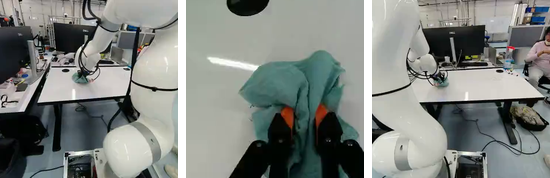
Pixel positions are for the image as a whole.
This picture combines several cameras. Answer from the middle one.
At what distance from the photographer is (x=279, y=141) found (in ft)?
0.414

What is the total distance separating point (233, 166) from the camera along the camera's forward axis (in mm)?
206

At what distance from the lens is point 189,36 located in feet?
0.949

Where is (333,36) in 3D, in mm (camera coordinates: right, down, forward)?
(108, -98, 238)

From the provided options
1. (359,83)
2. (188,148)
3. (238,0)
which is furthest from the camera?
(238,0)

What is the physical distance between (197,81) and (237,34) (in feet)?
0.353

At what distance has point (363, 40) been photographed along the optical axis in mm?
225

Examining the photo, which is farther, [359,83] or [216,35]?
[216,35]

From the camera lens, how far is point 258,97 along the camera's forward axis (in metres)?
0.181

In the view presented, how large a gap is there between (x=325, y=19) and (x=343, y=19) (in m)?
0.036

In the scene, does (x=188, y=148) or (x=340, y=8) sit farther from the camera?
(x=340, y=8)

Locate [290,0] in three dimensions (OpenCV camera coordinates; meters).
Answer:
(0.032, -0.184, 0.280)

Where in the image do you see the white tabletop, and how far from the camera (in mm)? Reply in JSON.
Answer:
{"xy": [190, 143], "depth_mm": 226}

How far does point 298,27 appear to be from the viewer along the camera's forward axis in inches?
10.13

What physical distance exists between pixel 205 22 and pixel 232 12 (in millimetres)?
55

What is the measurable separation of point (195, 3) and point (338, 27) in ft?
0.971

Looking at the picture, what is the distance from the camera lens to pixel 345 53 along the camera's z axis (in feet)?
0.737

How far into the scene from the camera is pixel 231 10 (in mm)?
295
